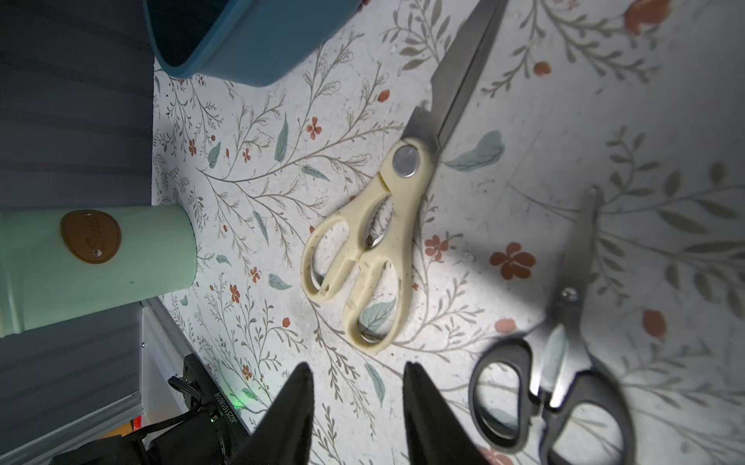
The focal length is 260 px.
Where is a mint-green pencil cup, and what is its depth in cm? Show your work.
Location: (84, 262)
Edge pixels: (94, 210), (98, 311)
Apparent size = sqrt((98 - 94)^2 + (311 - 210)^2) = 101 px
Actual size: about 9.4 cm
Depth = focal length * actual size / apparent size = 260 * 9.4 / 101 = 24.2 cm
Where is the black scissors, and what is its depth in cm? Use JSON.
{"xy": [583, 386], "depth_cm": 10.4}
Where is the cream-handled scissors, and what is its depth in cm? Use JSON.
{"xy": [399, 181], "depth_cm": 13.8}
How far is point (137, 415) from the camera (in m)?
0.530
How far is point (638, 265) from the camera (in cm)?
9.6
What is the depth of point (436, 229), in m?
0.140
